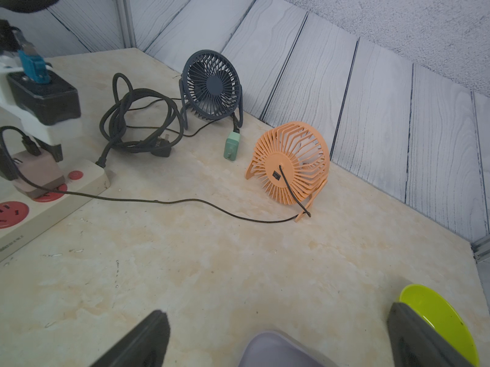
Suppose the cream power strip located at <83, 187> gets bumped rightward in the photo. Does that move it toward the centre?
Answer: yes
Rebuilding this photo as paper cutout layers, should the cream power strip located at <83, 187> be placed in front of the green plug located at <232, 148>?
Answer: yes
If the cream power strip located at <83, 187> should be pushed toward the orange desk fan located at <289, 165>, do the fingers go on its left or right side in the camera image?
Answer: left
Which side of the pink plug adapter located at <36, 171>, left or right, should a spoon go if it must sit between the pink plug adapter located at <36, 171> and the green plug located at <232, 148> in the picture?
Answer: right
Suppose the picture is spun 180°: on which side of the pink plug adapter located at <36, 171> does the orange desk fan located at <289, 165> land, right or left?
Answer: left
